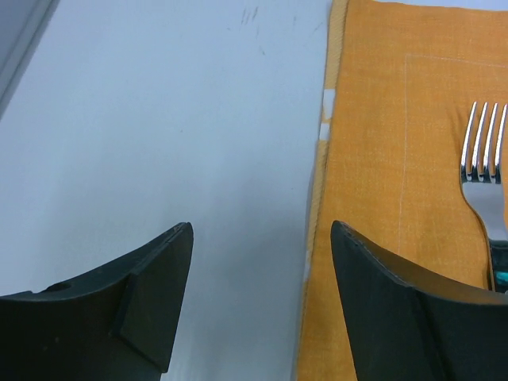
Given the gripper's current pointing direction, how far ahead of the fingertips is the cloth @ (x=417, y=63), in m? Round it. Approx. 0.13m.
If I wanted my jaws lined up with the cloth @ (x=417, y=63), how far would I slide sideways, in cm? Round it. Probably 11cm right.
